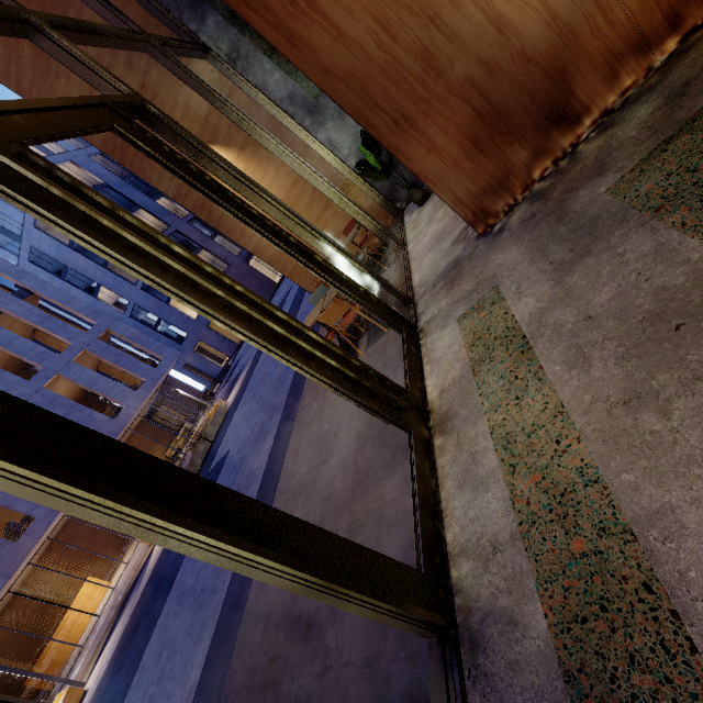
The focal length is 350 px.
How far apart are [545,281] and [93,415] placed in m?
20.7

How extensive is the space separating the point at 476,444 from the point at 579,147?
3011 mm

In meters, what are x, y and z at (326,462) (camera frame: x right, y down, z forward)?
(-0.30, 1.33, 4.20)

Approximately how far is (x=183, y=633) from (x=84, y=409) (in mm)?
15078

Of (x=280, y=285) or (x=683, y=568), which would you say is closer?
(x=683, y=568)

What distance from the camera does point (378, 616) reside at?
175cm

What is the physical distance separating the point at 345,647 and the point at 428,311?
3163 mm

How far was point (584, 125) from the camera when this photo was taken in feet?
10.8

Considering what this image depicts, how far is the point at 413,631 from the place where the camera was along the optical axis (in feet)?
6.03

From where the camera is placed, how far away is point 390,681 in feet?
6.59

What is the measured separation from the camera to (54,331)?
18656mm

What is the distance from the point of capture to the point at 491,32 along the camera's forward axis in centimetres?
295

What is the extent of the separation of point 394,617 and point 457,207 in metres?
3.67

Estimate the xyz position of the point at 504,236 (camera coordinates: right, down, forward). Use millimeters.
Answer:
(1562, -1170, 3584)

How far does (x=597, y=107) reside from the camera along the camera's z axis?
320 cm

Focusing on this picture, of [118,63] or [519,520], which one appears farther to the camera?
[118,63]

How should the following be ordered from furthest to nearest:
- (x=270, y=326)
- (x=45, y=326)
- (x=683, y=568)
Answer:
(x=45, y=326) → (x=270, y=326) → (x=683, y=568)

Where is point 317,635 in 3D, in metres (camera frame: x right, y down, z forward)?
(-0.26, 2.19, 2.72)

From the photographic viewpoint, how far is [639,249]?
2.17 m

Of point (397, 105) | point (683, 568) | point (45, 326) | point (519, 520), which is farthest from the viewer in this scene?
point (45, 326)

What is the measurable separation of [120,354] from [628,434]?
2351 cm

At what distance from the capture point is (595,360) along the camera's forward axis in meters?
2.02
